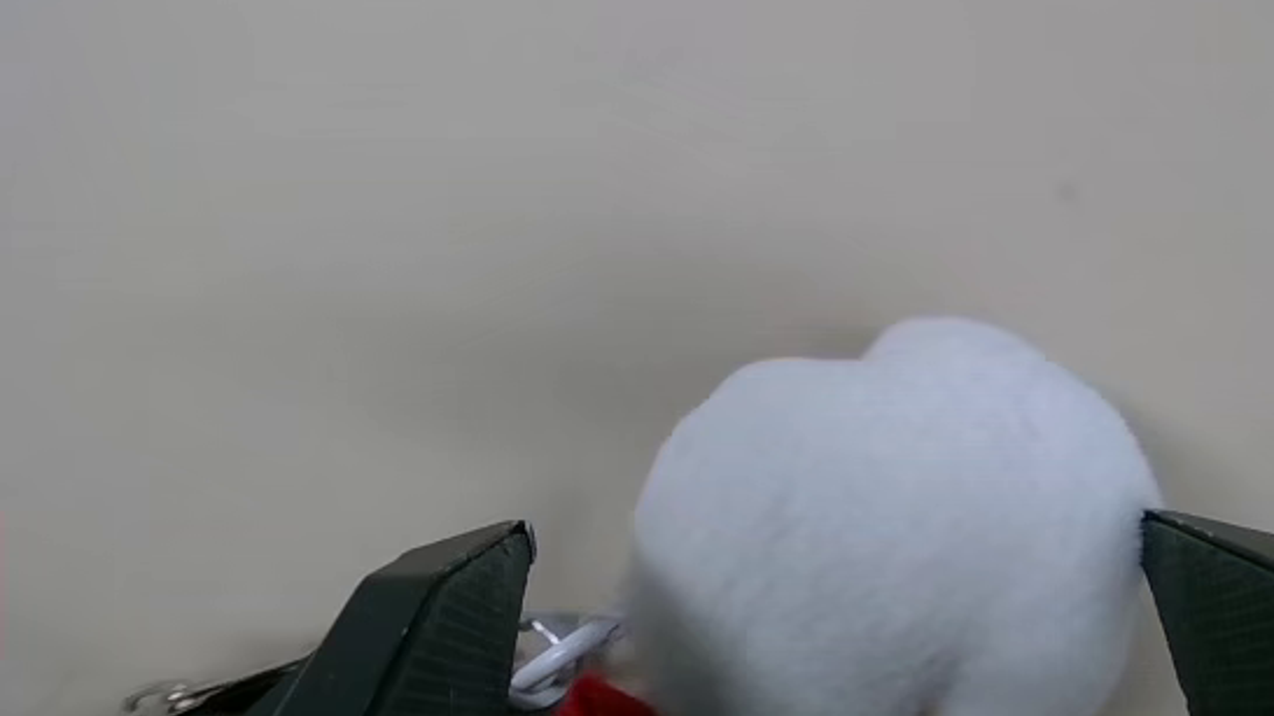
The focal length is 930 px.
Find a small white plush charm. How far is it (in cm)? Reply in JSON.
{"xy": [899, 544], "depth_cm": 9.2}
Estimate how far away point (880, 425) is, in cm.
9.5
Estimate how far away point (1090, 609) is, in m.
0.097
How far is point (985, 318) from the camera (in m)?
0.125
